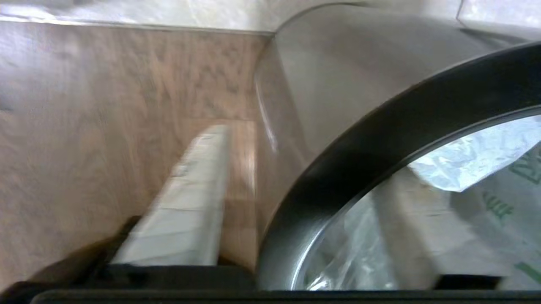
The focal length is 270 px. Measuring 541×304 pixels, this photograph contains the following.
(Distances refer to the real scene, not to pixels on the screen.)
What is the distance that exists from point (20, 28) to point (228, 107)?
302mm

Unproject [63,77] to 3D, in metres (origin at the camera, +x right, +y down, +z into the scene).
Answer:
(-0.310, -0.112, 0.402)

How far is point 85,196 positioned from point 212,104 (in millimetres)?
308

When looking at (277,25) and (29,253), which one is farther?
(29,253)

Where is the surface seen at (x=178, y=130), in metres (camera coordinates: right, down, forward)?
(-0.151, -0.036, 0.439)

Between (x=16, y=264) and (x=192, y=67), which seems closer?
(x=192, y=67)

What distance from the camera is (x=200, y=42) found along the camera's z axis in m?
0.380

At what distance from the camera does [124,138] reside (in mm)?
446

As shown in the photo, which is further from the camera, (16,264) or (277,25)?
(16,264)

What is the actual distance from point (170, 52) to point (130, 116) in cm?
12.5

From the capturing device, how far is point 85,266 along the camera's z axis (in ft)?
1.484

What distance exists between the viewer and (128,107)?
1.386ft

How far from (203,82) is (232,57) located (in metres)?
0.058

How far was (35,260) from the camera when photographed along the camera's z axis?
57.0 cm

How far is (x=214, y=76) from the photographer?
401 mm

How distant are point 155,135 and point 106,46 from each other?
0.474 ft

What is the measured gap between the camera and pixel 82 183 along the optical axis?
48.5 cm

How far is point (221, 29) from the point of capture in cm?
37.2

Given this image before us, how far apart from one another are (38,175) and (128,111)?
222 mm

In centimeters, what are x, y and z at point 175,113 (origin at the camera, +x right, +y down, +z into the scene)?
(-15.1, -6.1, 42.7)

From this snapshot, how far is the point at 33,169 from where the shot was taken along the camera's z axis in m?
0.473
